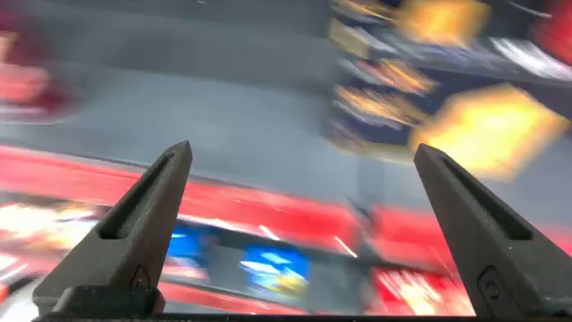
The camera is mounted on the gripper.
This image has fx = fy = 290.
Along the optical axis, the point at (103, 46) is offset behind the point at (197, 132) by 95 mm.
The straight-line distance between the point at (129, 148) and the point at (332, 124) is 209 mm.
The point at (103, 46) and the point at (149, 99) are 144 mm apart.
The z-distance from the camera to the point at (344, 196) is 258 mm.
